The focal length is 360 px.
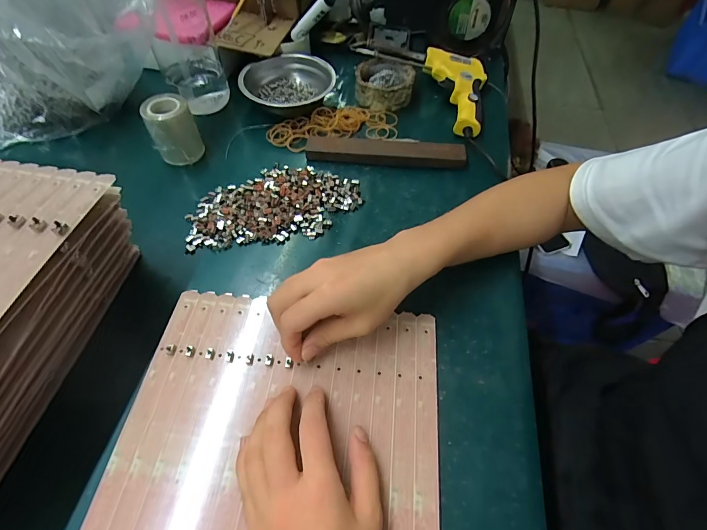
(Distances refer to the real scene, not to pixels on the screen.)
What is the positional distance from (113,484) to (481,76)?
24.43 inches

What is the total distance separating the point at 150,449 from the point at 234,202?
0.810 feet

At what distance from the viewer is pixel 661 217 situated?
0.897ft

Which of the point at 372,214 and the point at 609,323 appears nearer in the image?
the point at 372,214

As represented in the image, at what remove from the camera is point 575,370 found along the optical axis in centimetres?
44.2

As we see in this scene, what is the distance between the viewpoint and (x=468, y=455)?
27.4 centimetres

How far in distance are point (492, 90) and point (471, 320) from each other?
38.9 cm

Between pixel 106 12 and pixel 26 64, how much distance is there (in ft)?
0.36

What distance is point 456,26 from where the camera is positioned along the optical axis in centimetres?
56.0

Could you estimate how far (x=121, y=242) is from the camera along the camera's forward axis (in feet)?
1.10

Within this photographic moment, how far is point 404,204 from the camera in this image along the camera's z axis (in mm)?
418

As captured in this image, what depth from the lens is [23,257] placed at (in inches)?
9.44

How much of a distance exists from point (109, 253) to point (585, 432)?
1.591 feet

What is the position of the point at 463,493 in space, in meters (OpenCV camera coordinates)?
(0.079, 0.164, 0.259)

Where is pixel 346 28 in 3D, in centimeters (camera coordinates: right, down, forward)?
(-1.3, -41.5, 63.5)

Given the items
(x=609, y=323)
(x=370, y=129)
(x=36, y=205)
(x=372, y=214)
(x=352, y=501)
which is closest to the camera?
(x=352, y=501)

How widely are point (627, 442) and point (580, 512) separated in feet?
0.37

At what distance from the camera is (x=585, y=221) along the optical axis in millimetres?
344

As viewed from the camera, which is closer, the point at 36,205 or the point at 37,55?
the point at 36,205

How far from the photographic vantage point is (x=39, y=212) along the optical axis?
0.26 metres

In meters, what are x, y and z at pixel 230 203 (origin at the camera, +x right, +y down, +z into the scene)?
(-0.136, -0.068, 0.399)

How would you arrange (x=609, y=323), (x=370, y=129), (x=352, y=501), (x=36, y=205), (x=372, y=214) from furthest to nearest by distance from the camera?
(x=609, y=323) → (x=370, y=129) → (x=372, y=214) → (x=36, y=205) → (x=352, y=501)

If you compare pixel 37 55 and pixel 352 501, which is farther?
pixel 37 55
